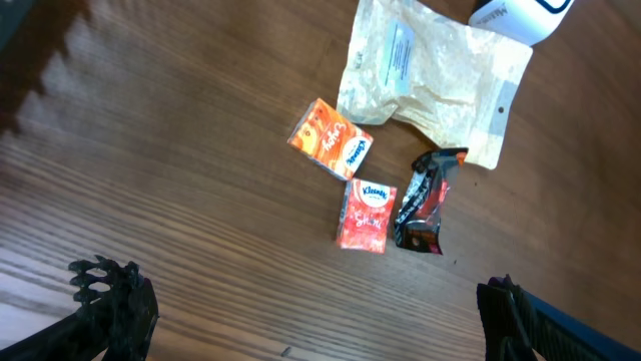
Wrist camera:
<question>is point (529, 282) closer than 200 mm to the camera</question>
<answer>Nope.</answer>
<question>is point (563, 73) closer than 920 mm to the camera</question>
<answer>Yep.</answer>
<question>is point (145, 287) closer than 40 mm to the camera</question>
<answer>Nope.</answer>
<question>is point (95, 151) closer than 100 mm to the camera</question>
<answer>Nope.</answer>
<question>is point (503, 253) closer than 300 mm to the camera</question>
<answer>Nope.</answer>
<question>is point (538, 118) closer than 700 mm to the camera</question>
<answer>Yep.</answer>
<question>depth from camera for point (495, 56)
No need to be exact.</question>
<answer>About 390 mm.</answer>
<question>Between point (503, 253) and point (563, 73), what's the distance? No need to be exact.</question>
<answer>About 278 mm.</answer>
